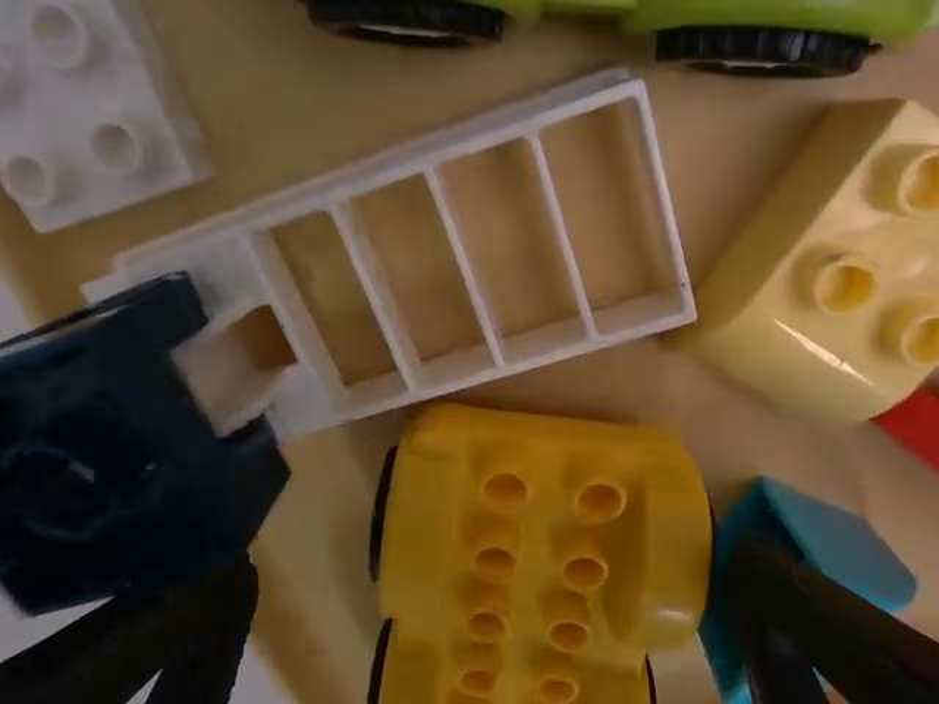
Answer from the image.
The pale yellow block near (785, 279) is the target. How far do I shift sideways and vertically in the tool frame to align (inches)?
Right 1.8 in, up 1.8 in
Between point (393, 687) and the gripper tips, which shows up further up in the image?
The gripper tips
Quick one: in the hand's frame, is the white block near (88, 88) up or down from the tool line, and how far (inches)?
Up 2.8 in
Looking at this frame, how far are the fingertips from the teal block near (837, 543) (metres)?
Approximately 0.070 m
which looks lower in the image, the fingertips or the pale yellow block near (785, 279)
The fingertips
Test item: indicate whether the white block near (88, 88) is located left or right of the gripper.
Left
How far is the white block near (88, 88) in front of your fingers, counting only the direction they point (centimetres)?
Approximately 3.0 cm
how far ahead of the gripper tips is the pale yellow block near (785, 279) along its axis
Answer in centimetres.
Approximately 1.2 cm
